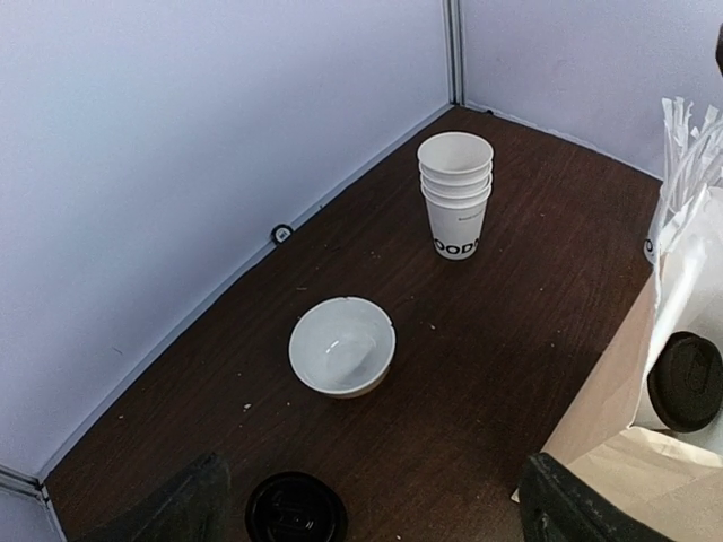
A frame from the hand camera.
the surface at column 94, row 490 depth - 38 cm.
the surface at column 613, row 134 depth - 64 cm.
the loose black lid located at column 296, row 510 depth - 31 cm.
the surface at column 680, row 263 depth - 17 cm.
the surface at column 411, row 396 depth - 42 cm.
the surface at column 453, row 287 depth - 50 cm.
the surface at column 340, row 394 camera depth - 37 cm.
